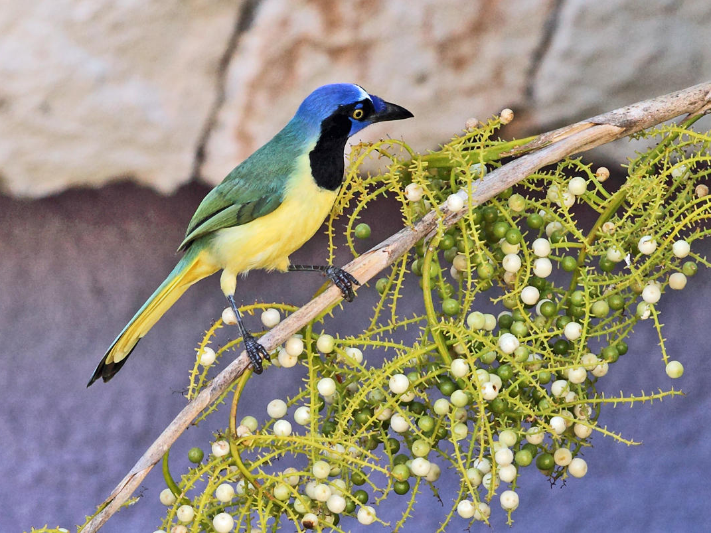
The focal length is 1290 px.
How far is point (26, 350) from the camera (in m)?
0.996
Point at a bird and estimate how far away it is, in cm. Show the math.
Location: (263, 212)
Edges: (89, 384), (371, 95)
Size in pixels = sqrt((371 - 89)^2 + (384 - 95)^2) = 404 px
Real size ≈ 24.5 cm
Distance from the camera = focal length * real size / size in pixels = 1290 * 24.5 / 404 = 78.2 cm
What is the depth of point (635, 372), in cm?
104.8
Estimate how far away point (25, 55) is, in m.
0.936
